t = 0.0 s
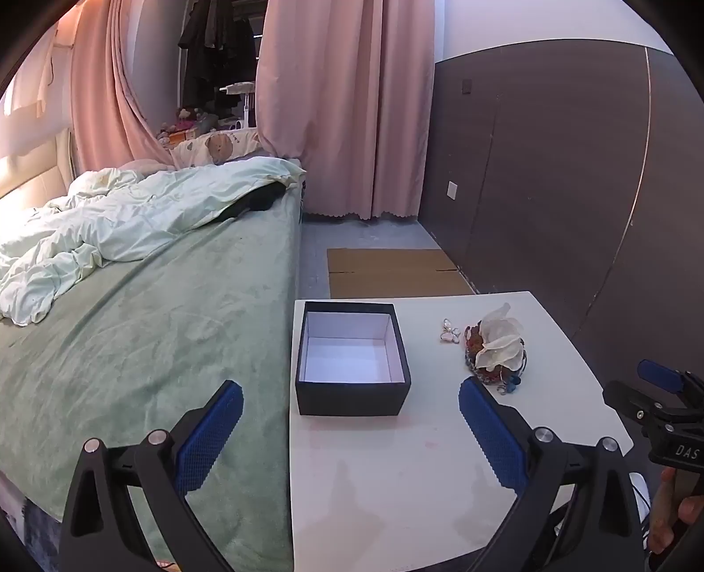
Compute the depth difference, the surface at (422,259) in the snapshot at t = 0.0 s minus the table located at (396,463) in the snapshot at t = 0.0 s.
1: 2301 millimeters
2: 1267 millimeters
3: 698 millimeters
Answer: 2
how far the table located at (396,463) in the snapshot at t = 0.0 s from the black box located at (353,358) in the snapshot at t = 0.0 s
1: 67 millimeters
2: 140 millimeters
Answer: 2
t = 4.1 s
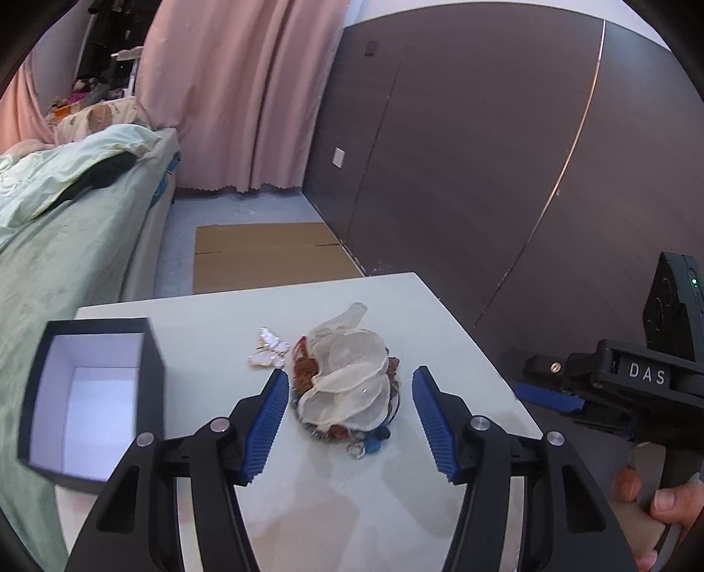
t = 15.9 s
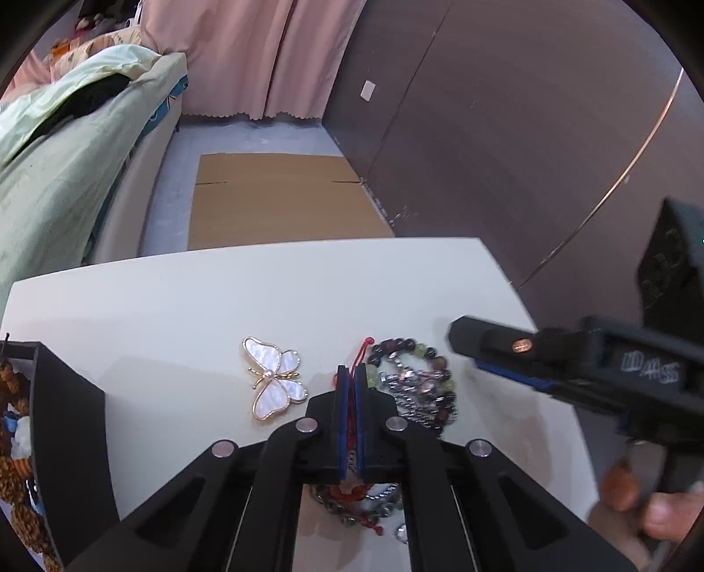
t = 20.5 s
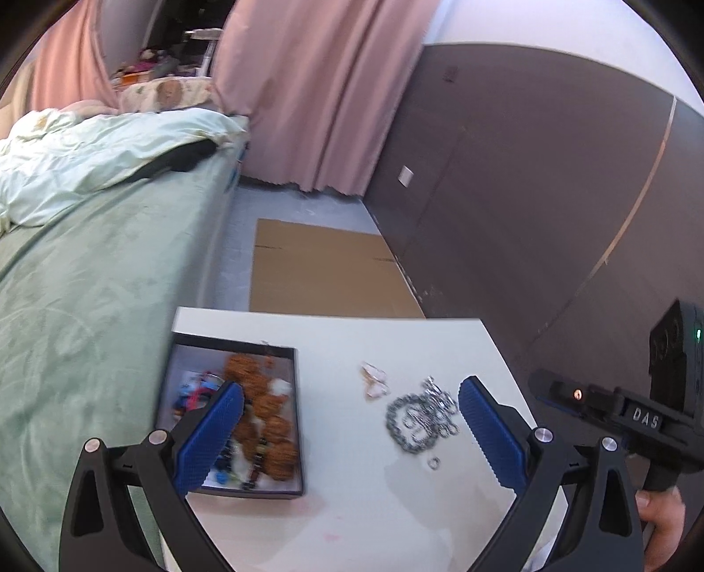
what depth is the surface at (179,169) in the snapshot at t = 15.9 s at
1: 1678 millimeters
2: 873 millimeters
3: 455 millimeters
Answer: 2
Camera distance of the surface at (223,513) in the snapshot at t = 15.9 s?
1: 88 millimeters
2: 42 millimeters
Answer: 2
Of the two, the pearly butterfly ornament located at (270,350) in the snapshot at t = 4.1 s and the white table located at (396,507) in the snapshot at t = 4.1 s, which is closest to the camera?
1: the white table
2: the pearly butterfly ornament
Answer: 1
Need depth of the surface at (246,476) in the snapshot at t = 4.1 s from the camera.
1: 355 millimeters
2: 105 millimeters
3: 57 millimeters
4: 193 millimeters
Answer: 3
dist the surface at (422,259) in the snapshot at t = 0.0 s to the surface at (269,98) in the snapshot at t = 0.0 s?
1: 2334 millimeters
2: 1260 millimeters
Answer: 2
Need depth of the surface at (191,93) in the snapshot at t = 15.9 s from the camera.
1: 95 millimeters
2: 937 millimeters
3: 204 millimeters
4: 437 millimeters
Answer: 2
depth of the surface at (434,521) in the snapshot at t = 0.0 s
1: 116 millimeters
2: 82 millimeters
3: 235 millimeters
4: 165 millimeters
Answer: 4
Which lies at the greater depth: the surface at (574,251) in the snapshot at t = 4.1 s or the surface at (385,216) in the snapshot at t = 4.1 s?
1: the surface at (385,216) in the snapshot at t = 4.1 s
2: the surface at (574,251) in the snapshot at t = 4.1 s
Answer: 1
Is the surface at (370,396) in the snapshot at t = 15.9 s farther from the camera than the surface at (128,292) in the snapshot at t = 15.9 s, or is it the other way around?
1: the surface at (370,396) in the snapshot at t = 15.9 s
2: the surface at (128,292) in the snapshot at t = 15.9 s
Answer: 2
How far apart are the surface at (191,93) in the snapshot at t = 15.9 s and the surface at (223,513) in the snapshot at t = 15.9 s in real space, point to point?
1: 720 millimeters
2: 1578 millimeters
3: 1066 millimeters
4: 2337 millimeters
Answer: 2
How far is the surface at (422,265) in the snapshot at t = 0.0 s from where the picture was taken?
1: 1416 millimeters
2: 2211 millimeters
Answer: 1
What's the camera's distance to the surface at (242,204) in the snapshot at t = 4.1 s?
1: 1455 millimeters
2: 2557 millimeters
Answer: 1
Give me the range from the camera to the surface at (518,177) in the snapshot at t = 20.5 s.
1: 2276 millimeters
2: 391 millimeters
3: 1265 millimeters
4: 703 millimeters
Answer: 4
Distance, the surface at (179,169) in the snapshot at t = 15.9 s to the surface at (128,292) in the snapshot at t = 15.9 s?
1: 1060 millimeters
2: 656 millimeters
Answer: 1
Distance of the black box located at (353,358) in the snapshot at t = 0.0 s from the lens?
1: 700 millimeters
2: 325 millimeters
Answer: 2
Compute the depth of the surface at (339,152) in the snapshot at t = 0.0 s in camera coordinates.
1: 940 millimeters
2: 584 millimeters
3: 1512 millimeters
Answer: 3
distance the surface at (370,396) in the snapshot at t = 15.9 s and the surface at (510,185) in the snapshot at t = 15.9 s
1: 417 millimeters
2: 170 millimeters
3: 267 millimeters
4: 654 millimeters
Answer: 4
